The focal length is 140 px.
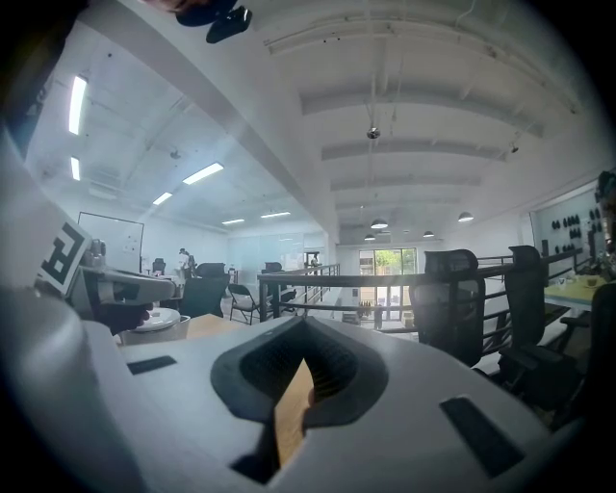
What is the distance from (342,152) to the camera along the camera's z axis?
121.39 inches

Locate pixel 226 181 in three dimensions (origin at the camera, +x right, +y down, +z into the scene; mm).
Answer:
(-2601, -2069, 4141)

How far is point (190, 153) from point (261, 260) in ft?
15.34

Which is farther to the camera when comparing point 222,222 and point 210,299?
point 222,222

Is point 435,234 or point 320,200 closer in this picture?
point 320,200

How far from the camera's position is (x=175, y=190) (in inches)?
155.10

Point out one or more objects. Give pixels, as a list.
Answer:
- kettle (155, 319)

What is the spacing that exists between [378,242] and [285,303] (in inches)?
240.63

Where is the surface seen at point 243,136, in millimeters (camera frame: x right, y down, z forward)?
(-541, -923, 1002)

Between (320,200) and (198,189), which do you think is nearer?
(320,200)

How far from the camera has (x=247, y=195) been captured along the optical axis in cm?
528.3

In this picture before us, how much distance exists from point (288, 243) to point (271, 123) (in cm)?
509.5

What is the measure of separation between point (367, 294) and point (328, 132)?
7652 mm

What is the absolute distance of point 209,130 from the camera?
2.13m

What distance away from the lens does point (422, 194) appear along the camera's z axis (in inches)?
173.92

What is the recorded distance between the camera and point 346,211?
5.95 metres

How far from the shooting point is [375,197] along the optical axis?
4998 mm

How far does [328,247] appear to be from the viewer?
5.73 metres
